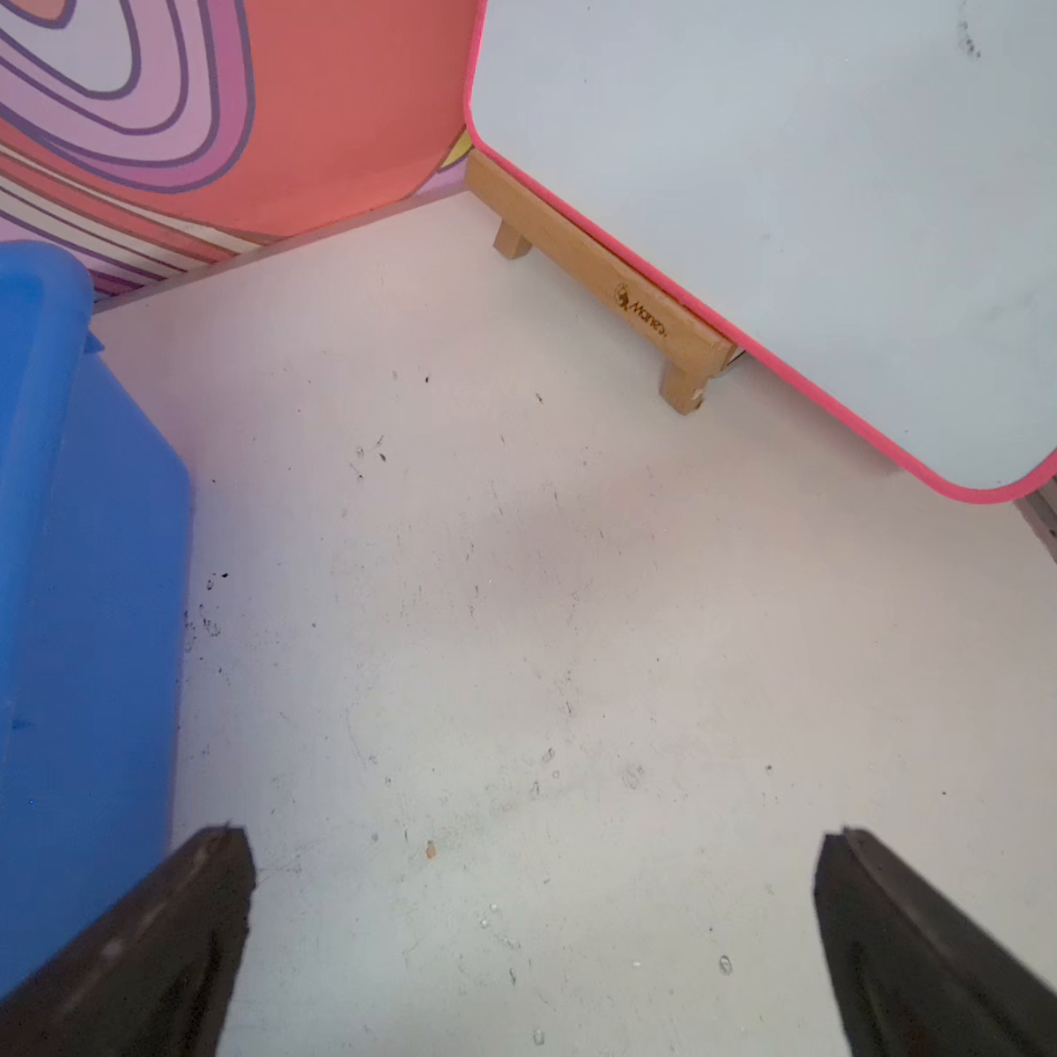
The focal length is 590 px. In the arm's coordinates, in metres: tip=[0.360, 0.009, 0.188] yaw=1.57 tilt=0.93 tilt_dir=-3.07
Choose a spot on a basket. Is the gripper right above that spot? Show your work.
Basket: pixel (29, 548)
Going straight down, the gripper lands at: (589, 852)
Offset right in the picture ≈ -0.177 m
Offset up in the picture ≈ 0.083 m
Picture right, in the arm's axes = (cos(yaw), sin(yaw)) = (cos(1.57), sin(1.57)) = (0.001, 1.000)
Picture up, in the arm's axes = (-sin(yaw), cos(yaw)) = (-1.000, 0.001)
Move = offset right × picture right + offset up × picture up = -0.177 × (0.001, 1.000) + 0.083 × (-1.000, 0.001) = (-0.083, -0.177) m
Goal = tip + move = (0.360, 0.009) + (-0.083, -0.177) = (0.277, -0.168) m
Length of the move = √((-0.083)² + (-0.177)²) = 0.195 m
Lined up (within 0.02 m)? 0.195 ≥ 0.02, so no
